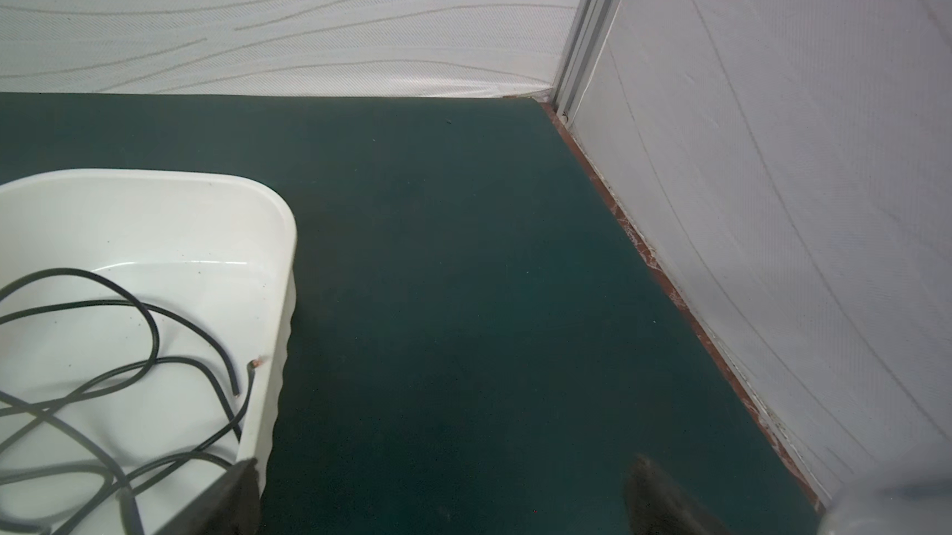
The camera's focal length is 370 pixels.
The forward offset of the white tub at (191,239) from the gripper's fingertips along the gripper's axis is 17.4cm.
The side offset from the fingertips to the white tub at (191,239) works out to 16.9cm left.
